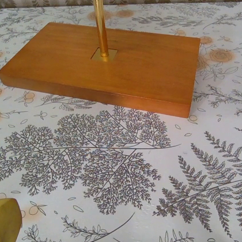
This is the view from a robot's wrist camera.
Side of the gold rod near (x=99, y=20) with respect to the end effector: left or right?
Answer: left
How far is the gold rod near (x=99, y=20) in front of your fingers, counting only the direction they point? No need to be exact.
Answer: 0.18 meters
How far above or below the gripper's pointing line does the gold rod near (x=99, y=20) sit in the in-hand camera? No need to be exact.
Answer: 0.07 meters up
